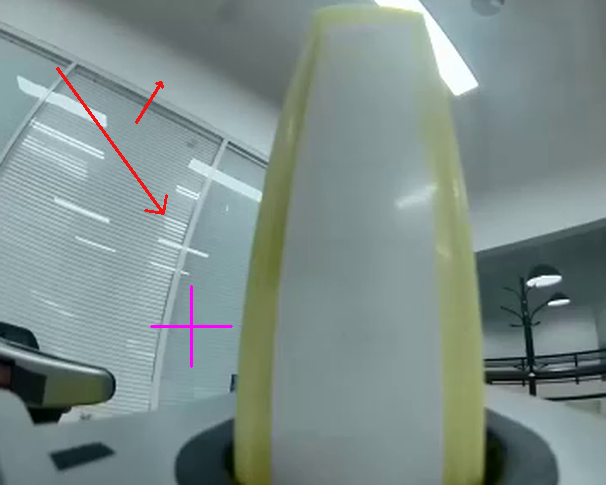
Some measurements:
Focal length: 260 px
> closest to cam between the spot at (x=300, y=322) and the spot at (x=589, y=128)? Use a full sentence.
Of the spot at (x=300, y=322) and the spot at (x=589, y=128), the camera is closer to the spot at (x=300, y=322).
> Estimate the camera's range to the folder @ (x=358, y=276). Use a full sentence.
The folder @ (x=358, y=276) has a depth from the camera of 6.4 centimeters.
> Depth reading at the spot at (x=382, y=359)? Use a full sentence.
The camera is separated from the spot at (x=382, y=359) by 5.7 centimeters.
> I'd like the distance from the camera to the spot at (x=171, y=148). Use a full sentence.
The camera sees the spot at (x=171, y=148) at a depth of 148.6 centimeters.
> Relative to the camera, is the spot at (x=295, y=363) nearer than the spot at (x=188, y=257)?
Yep.
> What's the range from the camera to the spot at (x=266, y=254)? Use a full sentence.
The spot at (x=266, y=254) sits 7.1 centimeters from the camera.
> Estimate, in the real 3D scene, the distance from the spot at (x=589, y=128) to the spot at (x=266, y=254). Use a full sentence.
The direct distance between the spot at (x=589, y=128) and the spot at (x=266, y=254) works out to 313.2 centimeters.
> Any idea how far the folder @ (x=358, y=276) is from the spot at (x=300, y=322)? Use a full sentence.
A straight line from the folder @ (x=358, y=276) to the spot at (x=300, y=322) would be 1.9 centimeters long.
